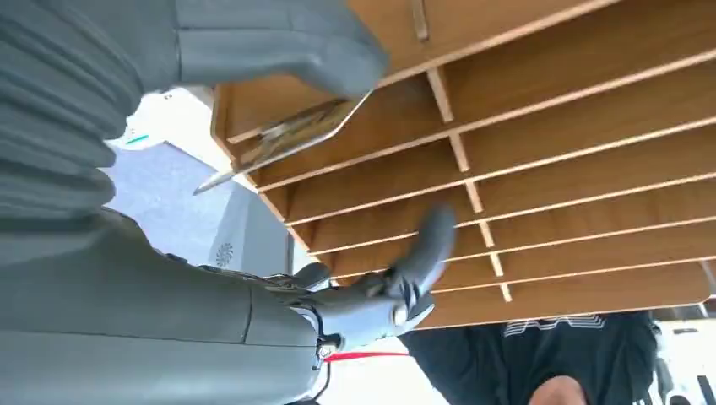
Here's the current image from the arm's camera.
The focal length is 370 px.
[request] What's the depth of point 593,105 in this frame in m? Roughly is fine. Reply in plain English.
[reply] I'd estimate 0.15 meters.
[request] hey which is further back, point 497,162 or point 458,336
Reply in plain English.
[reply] Point 458,336 is more distant.
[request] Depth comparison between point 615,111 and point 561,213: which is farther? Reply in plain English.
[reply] That's point 561,213.
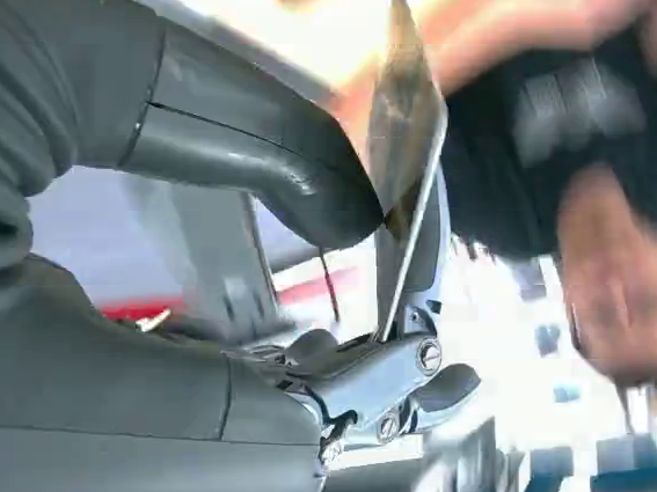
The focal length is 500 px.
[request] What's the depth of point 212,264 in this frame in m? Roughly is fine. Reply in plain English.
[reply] I'd estimate 1.30 meters.
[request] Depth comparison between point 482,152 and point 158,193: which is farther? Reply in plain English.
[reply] That's point 158,193.
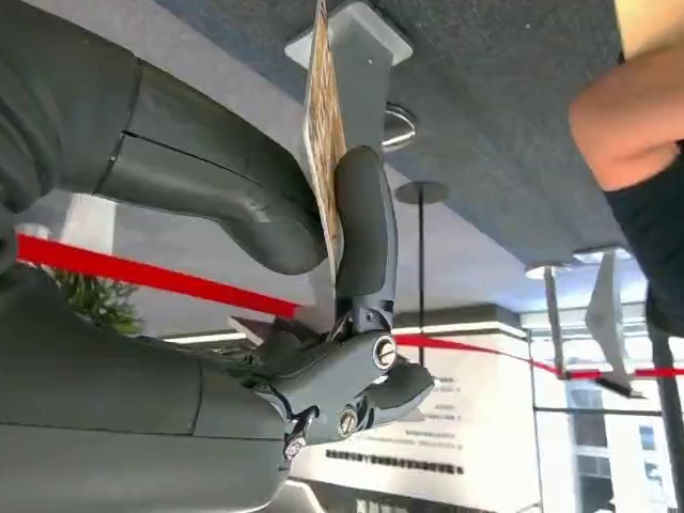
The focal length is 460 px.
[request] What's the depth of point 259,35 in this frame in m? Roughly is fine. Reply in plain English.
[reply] I'd estimate 1.52 meters.
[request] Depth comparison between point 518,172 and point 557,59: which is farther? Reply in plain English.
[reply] That's point 518,172.
